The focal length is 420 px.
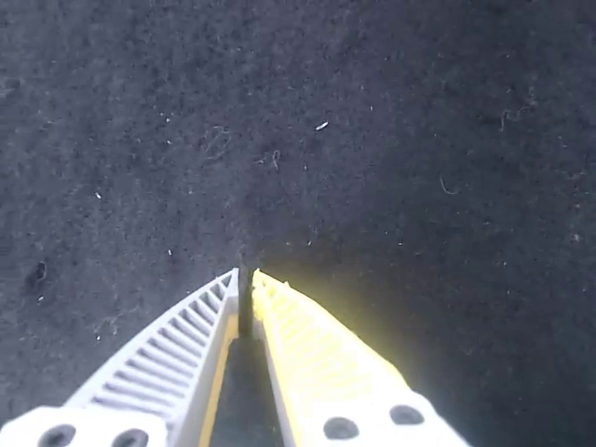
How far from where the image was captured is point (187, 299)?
110 mm

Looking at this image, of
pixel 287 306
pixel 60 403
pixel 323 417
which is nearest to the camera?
pixel 323 417

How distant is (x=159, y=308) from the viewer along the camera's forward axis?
0.450 feet

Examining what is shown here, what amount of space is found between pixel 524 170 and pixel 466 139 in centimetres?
2.1

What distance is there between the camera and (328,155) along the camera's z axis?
0.141 m

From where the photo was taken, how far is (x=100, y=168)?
0.475ft

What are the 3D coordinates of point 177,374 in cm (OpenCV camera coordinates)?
(-2.2, 3.1, 8.5)

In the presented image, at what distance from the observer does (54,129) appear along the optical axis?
14.7cm

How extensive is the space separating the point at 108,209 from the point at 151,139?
0.090 ft

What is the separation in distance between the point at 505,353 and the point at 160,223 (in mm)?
117

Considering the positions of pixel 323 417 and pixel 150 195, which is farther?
pixel 150 195

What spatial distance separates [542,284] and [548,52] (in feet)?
0.254

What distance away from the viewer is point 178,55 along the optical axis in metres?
0.148

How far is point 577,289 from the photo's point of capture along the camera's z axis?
13.4cm

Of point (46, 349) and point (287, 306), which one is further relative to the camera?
point (46, 349)

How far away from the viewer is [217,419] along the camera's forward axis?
13.1 cm

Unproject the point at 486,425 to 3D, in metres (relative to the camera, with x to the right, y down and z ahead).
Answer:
(0.061, 0.064, 0.131)

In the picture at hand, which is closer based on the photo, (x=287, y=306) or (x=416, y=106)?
(x=287, y=306)

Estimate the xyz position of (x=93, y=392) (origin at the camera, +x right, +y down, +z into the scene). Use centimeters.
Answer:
(-3.6, 3.3, 7.9)

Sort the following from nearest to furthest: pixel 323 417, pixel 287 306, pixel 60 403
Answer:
pixel 323 417 → pixel 287 306 → pixel 60 403

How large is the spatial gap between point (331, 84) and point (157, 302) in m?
0.093

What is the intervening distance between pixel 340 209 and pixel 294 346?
0.058 metres

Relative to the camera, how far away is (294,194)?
0.141 m
